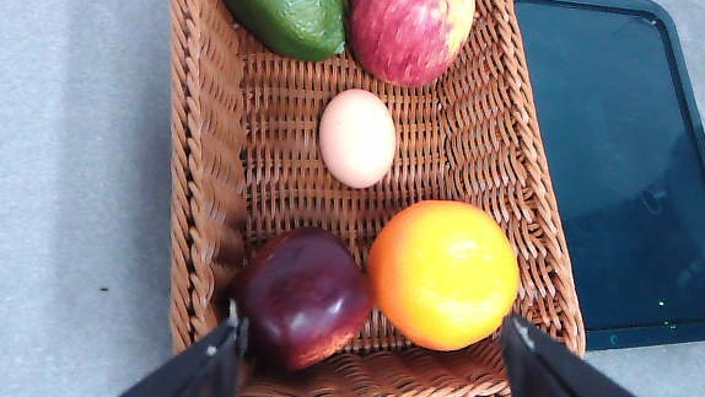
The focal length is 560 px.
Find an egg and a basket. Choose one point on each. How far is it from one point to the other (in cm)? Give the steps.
Egg: at (356, 124), depth ≈ 30.6 cm
Basket: at (249, 177), depth ≈ 31.6 cm
Offset across the image ≈ 6.7 cm
Depth offset = 31.6 - 30.6 = 1.0 cm
Total distance = sqrt(offset across the image^2 + depth offset^2) = sqrt(6.7^2 + 1.0^2) = 6.8 cm
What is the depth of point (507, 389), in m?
0.266
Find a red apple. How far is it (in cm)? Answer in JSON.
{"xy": [414, 3], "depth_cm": 30.1}
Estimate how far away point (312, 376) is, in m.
0.272
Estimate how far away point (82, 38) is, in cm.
32.8
